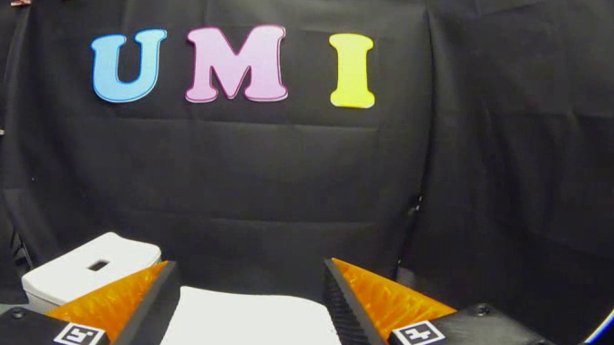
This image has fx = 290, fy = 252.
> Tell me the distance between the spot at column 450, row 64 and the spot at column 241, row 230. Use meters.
1.082
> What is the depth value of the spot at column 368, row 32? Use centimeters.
99.1
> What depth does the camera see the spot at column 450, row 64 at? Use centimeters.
94.1
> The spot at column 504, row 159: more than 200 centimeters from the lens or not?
no
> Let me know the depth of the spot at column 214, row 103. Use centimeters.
98.4
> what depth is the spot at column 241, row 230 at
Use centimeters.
110.3
